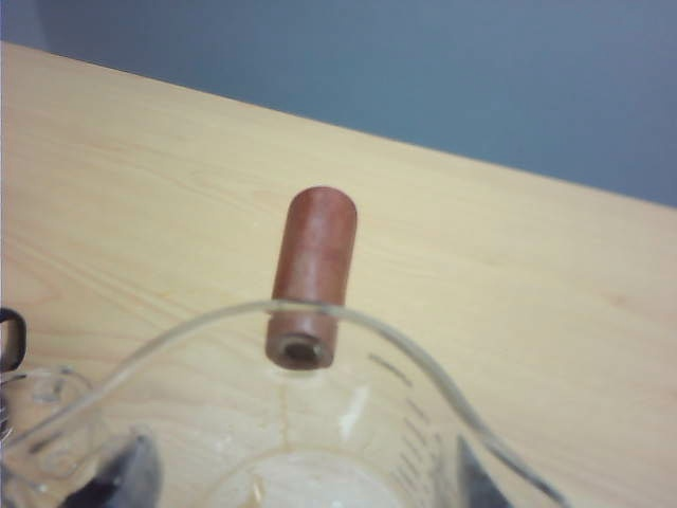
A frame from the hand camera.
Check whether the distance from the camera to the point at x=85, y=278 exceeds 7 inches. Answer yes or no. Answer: Yes.
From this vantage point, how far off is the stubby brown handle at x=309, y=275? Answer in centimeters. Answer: 10.2
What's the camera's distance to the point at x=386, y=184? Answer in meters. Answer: 0.476
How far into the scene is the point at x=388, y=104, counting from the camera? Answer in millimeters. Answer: 546
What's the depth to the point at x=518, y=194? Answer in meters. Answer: 0.487
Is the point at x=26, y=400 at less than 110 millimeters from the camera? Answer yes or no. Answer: No.
